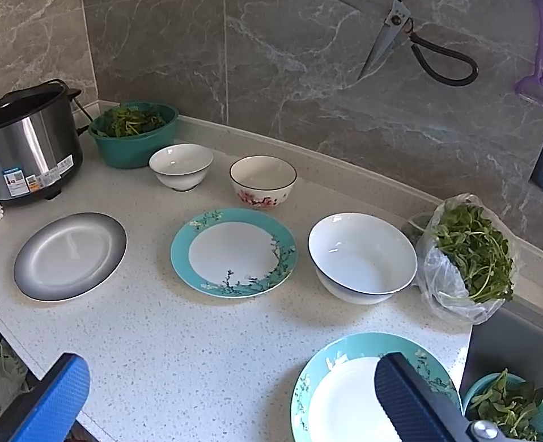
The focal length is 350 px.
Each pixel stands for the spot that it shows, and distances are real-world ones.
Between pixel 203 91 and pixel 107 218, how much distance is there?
0.348 m

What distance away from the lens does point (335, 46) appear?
52.8 cm

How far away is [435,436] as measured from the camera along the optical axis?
0.220ft

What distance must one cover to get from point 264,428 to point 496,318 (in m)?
0.476

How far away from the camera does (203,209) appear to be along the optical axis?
0.606 metres

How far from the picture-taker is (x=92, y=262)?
0.487 meters

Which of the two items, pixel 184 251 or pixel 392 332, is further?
pixel 184 251

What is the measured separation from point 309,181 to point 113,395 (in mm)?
523

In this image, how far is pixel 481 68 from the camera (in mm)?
424

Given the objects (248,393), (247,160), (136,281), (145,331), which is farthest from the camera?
(247,160)

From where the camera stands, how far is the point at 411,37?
16.66 inches

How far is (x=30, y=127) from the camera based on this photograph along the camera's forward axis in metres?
0.504

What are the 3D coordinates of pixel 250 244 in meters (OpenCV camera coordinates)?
(-0.032, 0.037, 0.539)

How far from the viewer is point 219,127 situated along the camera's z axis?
74.0 cm

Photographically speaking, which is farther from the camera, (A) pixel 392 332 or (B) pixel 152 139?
(B) pixel 152 139

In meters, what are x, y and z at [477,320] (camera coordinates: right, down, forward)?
(0.305, 0.135, 0.429)

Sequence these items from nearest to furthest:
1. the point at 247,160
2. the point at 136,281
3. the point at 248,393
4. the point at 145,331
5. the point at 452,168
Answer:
the point at 248,393 < the point at 145,331 < the point at 136,281 < the point at 452,168 < the point at 247,160

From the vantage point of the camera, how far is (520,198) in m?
0.491

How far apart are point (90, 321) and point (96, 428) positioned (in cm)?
15.3

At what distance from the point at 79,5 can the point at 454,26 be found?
87.7 cm

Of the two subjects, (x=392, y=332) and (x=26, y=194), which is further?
(x=26, y=194)

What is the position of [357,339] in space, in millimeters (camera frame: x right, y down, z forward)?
(105, 137, 387)

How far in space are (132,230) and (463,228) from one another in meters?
0.532
